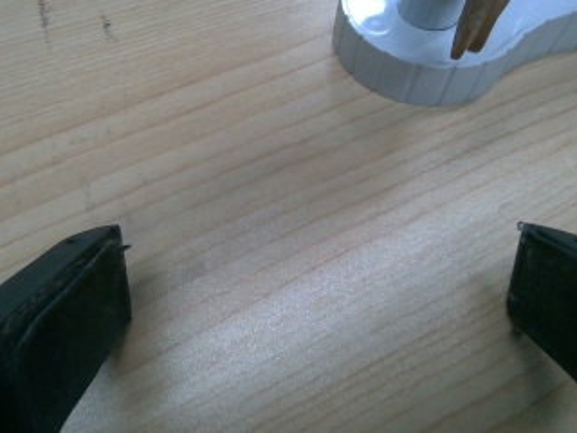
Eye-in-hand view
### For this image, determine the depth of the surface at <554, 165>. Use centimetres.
11.5 centimetres.

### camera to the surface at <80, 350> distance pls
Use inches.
2.6 inches.

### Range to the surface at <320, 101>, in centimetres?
12.4 centimetres.

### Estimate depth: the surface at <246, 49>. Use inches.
5.3 inches.

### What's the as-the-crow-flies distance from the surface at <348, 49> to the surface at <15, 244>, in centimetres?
11.2 centimetres.

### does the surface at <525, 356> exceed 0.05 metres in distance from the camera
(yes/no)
Yes.

